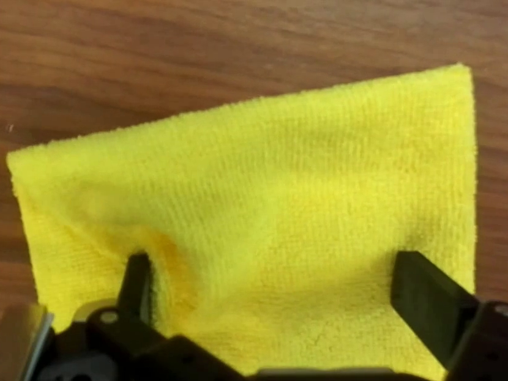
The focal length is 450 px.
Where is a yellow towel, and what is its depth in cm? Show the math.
Location: (270, 191)
Opposite edges: (38, 292), (474, 217)
Size in the image = sqrt((474 - 38)^2 + (292 - 217)^2) = 442 px
Physical size ≈ 15.3 cm
Distance = focal length * physical size / size in the image = 450 * 15.3 / 442 = 15.6 cm
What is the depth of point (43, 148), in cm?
14.7
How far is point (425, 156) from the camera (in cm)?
14.9
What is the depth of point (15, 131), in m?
0.15
